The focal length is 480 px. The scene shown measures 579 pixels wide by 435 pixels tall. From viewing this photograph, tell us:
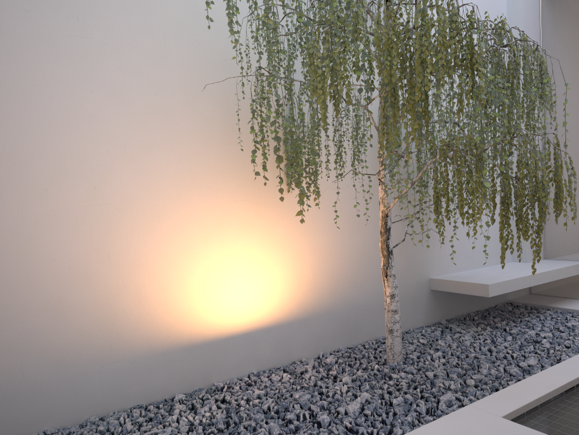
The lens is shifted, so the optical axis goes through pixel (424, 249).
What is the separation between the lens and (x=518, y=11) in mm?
4630

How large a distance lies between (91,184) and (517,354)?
275 centimetres

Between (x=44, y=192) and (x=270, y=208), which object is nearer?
(x=44, y=192)

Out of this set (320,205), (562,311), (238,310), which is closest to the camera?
(238,310)

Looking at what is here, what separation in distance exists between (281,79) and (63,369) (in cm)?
197

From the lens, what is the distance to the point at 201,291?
2943 millimetres

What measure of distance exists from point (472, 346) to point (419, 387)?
0.80 metres

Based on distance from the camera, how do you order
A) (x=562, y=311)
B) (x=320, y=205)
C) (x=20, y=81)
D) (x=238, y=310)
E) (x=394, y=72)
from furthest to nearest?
(x=562, y=311)
(x=320, y=205)
(x=238, y=310)
(x=20, y=81)
(x=394, y=72)

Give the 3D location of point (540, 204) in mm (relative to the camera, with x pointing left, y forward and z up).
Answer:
(-629, 2565, 245)

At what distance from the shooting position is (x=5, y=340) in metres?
2.35

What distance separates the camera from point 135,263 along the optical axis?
8.86 ft

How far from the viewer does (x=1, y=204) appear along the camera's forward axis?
91.2 inches

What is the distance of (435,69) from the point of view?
7.23 ft

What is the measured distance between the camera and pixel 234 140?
3.04m

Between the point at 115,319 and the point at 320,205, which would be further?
the point at 320,205

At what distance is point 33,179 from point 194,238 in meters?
0.82

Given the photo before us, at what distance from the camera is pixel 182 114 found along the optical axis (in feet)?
9.29

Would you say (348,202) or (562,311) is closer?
(348,202)

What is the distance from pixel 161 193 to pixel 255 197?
56 centimetres

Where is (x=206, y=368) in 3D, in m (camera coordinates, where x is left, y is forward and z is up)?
(1.35, 2.98, -0.74)

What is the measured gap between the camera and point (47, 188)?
2428mm

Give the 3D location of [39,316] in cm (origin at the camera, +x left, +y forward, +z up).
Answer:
(195, 243, -34)

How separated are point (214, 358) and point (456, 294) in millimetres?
2169
